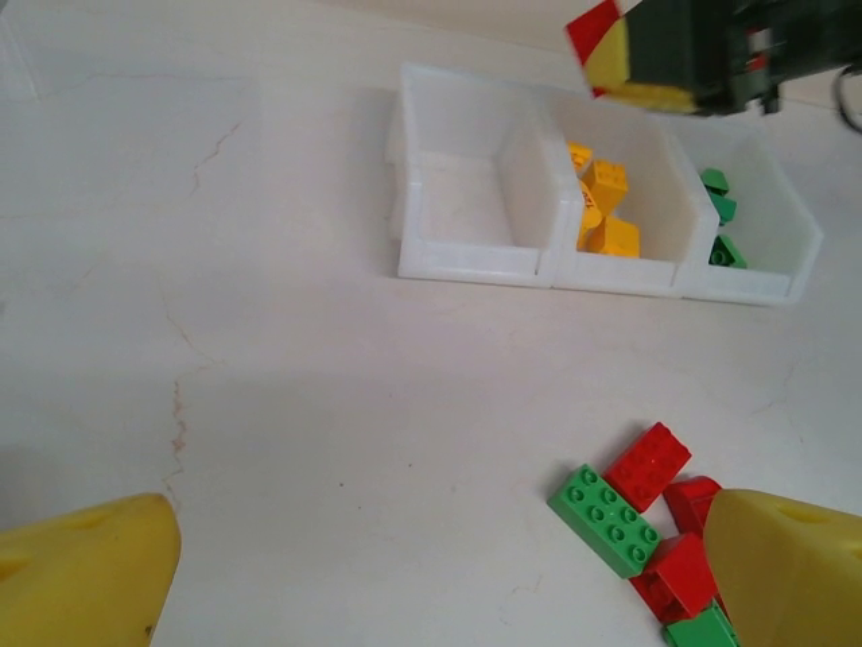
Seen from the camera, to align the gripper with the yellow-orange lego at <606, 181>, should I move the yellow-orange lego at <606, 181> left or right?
Left
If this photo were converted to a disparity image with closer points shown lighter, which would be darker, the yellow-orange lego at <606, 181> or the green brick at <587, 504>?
The yellow-orange lego
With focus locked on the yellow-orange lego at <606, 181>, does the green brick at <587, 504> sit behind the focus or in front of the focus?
In front of the focus
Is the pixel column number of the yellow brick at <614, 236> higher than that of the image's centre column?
Yes
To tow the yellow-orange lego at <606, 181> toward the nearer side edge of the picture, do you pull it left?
No
